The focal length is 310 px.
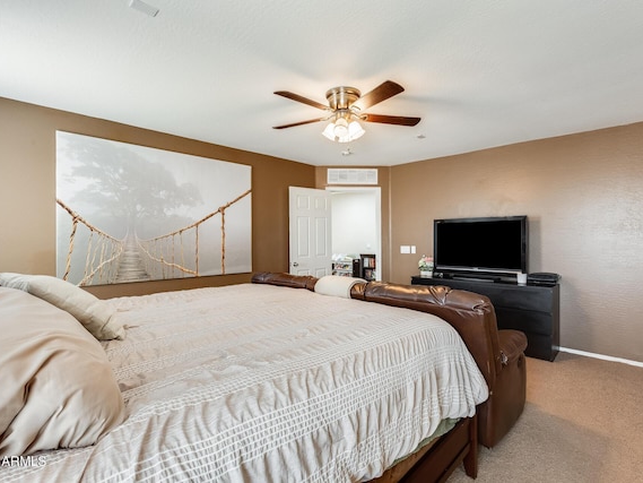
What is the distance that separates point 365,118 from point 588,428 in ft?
9.21

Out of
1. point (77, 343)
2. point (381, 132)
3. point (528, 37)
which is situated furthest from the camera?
point (381, 132)

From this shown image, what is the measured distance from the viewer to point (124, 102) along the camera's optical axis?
282 centimetres

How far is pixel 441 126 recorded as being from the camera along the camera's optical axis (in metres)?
3.39

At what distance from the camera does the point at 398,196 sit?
5170mm

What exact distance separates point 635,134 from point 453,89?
2.33 meters

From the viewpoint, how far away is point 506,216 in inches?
158

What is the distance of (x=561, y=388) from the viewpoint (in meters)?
2.70

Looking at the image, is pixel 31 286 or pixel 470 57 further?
pixel 470 57

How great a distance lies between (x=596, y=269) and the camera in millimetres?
3444

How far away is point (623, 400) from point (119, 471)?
3.51 m

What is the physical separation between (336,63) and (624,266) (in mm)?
3661

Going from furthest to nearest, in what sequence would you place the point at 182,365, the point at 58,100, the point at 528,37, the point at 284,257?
the point at 284,257 > the point at 58,100 > the point at 528,37 > the point at 182,365

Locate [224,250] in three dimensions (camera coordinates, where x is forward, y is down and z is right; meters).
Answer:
(4.08, 0.12, -1.26)

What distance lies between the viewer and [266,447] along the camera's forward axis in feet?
2.82

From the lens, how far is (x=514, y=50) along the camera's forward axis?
1.99 metres

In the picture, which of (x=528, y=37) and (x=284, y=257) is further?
(x=284, y=257)

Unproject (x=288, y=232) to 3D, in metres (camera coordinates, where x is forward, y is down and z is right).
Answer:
(4.82, -0.14, -0.50)

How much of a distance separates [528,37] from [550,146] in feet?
7.89

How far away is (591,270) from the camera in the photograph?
3475 millimetres

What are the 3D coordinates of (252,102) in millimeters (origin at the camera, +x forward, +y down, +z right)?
(2803, -1242, -613)

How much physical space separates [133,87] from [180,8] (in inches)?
45.0

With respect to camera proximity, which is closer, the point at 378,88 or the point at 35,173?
the point at 378,88
